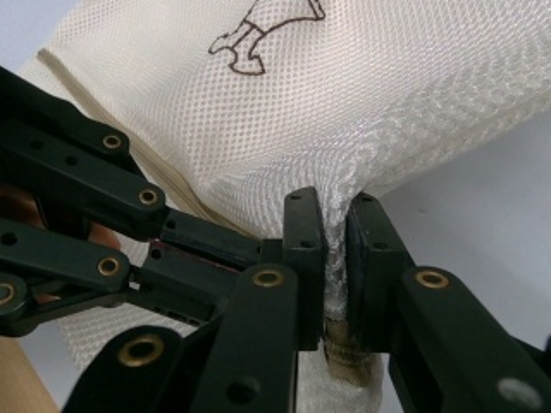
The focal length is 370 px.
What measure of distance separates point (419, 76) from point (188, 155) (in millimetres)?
139

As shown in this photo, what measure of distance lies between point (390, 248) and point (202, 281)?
67 mm

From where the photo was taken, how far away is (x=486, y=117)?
0.379 ft

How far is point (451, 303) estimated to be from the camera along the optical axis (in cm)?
6.2

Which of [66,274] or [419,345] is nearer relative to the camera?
[419,345]

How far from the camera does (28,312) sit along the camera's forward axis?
4.55 inches

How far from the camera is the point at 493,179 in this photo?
0.17 meters

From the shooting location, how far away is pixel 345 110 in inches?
8.18

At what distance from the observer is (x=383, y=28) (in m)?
0.22

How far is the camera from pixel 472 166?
0.17 metres

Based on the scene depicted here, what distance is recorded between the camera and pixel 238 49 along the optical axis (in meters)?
0.24

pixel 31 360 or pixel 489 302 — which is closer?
pixel 489 302

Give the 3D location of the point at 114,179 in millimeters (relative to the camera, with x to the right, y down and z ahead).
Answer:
(-58, -10, 138)

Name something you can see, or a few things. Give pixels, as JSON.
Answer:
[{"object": "bag", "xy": [412, 95]}]

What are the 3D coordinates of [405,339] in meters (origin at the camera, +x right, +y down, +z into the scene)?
(0.025, 0.026, 0.071)

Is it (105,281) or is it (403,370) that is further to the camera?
(105,281)

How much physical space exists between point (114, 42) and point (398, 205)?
26.0 centimetres

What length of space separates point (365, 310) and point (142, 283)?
0.284 ft
